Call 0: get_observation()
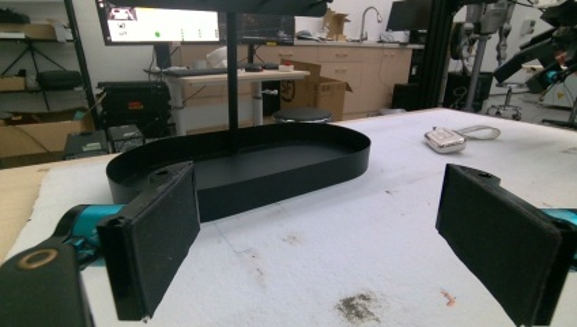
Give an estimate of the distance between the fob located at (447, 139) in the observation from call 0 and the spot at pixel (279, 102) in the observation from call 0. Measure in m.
The distance is about 2.24 m.
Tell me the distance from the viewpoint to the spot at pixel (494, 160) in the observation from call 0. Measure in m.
Roughly 0.39 m from the viewpoint.
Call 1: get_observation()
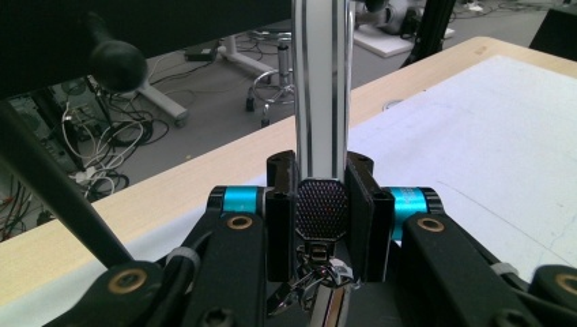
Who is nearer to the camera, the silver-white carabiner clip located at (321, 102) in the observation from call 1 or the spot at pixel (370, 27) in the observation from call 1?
It's the silver-white carabiner clip located at (321, 102) in the observation from call 1.
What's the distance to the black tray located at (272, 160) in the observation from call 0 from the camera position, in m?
About 0.38 m from the camera.
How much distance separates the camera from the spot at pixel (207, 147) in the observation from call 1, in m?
1.33 m from the camera.
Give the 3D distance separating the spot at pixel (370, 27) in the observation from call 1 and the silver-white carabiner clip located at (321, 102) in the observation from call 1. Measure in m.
Around 2.38 m, point to point.
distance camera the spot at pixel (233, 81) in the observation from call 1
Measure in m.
Its depth is about 1.75 m.
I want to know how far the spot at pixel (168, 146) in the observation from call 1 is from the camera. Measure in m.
The spot at pixel (168, 146) in the observation from call 1 sits about 1.34 m away.
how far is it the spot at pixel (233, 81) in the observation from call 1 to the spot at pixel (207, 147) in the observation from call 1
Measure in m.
About 0.60 m, straight-line.
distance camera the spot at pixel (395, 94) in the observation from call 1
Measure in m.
0.43 m from the camera.
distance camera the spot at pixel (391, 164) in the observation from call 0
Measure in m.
Roughly 0.38 m.
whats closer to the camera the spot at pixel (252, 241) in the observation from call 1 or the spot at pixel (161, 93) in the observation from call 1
The closer one is the spot at pixel (252, 241) in the observation from call 1.
